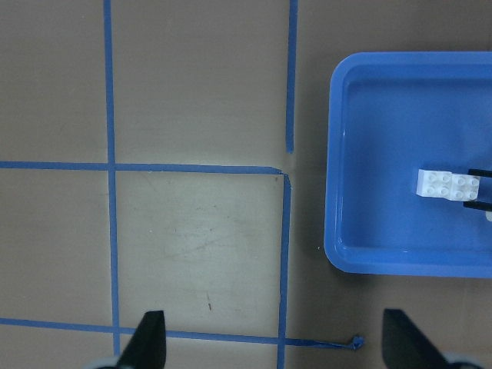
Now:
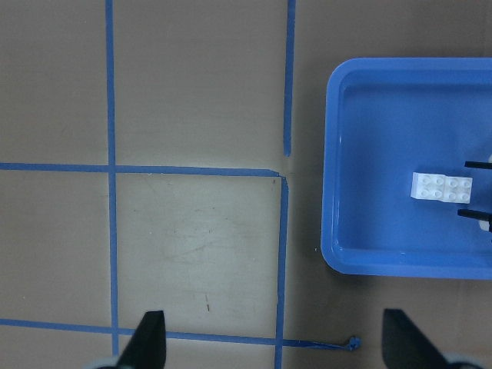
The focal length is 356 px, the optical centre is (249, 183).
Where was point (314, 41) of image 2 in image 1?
[317, 36]
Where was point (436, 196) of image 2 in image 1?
[442, 194]
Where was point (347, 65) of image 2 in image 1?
[350, 60]
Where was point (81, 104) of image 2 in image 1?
[80, 101]
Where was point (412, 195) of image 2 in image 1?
[417, 193]
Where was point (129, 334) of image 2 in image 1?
[130, 334]
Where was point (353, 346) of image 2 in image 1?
[356, 345]
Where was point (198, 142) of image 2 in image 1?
[199, 139]
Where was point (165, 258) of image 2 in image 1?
[166, 257]
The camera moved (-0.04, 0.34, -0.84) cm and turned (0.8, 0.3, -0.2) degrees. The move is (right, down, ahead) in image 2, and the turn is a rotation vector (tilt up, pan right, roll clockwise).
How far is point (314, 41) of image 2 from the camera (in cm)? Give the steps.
Same point in image 1: (317, 36)
Lens distortion: small
With the camera's turn undone = (317, 36) rotated by (-0.8, -0.3, 0.2) degrees = (315, 42)
Shift in x = 315 − 314 = 1 px, too small to triangulate
Depth ≈ 45.8 cm
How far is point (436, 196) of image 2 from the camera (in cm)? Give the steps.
Same point in image 1: (442, 194)
Lens distortion: small
With the camera's turn undone = (442, 194) rotated by (-0.8, -0.3, 0.2) degrees = (440, 200)
Shift in x = 440 − 436 = 4 px, too small to triangulate
Depth ≈ 44.2 cm
